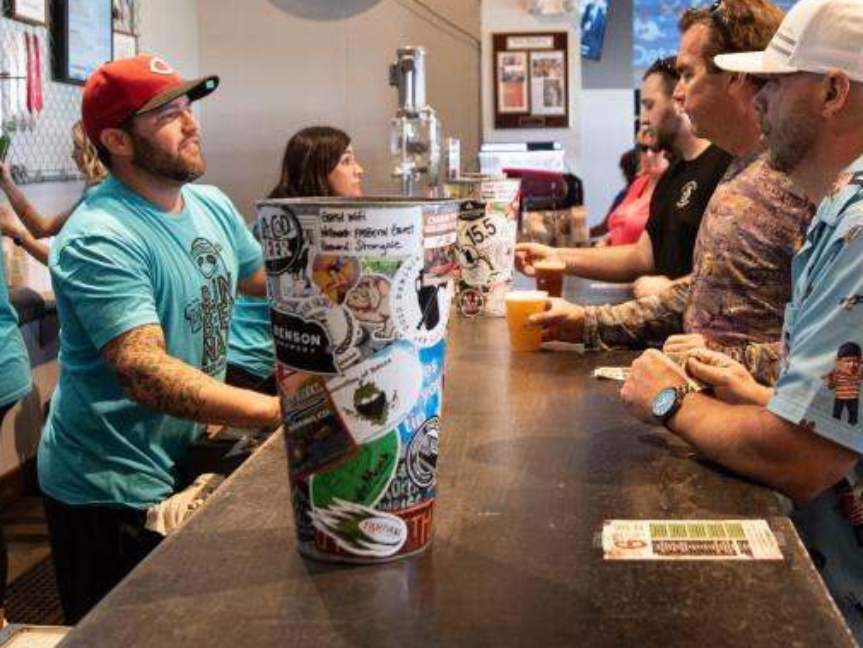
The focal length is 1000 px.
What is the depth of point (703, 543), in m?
0.913
